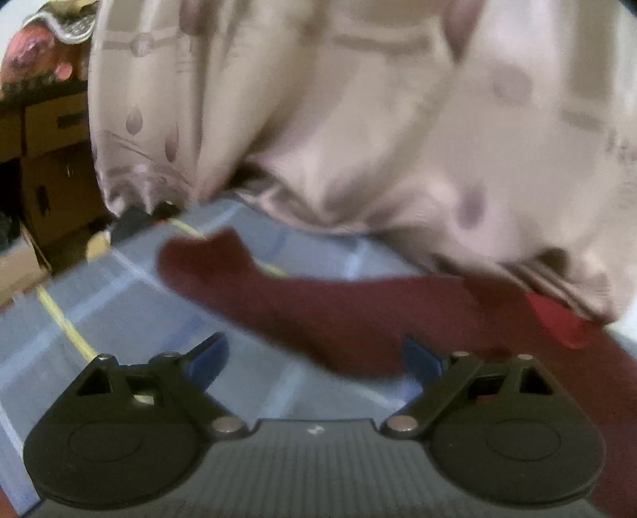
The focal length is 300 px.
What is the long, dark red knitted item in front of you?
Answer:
A sock
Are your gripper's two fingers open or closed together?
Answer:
Open
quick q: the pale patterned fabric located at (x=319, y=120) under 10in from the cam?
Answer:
no
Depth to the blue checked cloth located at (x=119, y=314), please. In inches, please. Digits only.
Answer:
9.0
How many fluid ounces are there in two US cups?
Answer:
16 fluid ounces
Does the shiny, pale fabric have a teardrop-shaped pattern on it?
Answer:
Yes, it has teardrop shapes on it.
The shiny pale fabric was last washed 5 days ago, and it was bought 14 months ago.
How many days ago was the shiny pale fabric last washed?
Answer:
It was last washed 5 days ago.
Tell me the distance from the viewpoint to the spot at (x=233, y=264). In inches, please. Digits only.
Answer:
12.1
